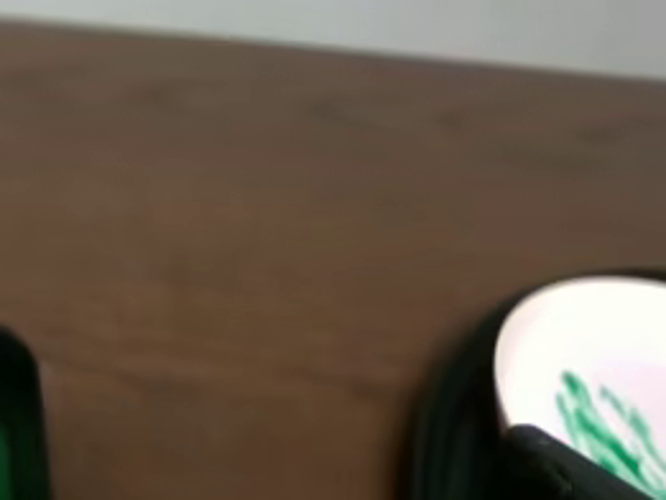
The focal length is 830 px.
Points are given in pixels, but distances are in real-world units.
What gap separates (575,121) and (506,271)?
0.716 ft

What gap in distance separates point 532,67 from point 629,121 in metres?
0.083

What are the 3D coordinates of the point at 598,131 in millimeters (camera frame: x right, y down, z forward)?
(179, -84, 621)

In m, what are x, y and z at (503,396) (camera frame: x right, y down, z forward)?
(0.058, 0.051, 0.318)

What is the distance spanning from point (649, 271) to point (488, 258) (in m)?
0.089

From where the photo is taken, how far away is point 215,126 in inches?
19.65

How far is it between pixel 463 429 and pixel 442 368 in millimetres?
40

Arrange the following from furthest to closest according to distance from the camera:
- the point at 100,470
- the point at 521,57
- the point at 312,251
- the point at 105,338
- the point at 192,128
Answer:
the point at 521,57, the point at 192,128, the point at 312,251, the point at 105,338, the point at 100,470

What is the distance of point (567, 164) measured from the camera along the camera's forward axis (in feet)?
1.853

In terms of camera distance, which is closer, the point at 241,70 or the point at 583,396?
the point at 583,396

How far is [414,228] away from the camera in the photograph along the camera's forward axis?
0.462m

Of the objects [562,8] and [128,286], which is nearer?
[128,286]

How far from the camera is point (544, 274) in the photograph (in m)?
0.456

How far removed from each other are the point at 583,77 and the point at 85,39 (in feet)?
1.283

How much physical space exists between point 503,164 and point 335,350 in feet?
0.743

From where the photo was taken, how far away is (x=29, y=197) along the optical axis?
397mm

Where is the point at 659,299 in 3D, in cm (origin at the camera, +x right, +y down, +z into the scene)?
(13.8, 2.0, 40.0)

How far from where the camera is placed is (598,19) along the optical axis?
0.662m

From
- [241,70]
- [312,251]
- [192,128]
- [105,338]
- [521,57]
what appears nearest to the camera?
[105,338]

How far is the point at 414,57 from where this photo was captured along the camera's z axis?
647 millimetres

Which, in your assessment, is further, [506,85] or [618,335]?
[506,85]

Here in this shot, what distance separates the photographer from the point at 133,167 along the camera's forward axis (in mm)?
441

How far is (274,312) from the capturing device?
0.377 m
